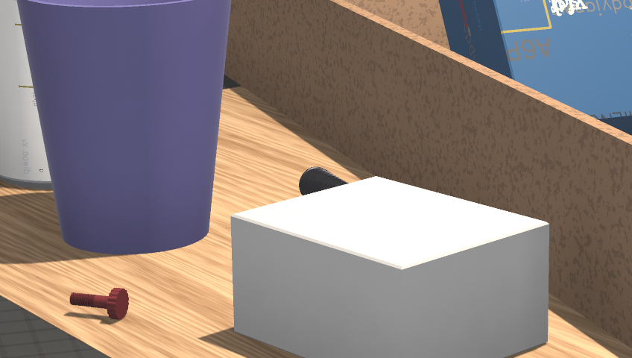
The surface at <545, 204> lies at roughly 0.773 meters from the camera.
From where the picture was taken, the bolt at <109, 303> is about 0.752 meters away.
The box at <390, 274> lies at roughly 0.670 meters from the camera.
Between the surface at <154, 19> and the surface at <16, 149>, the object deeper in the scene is the surface at <16, 149>.
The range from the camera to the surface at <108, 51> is 0.802 meters.
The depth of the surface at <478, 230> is 0.703 meters.
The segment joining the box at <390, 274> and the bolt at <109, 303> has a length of 0.133 meters.
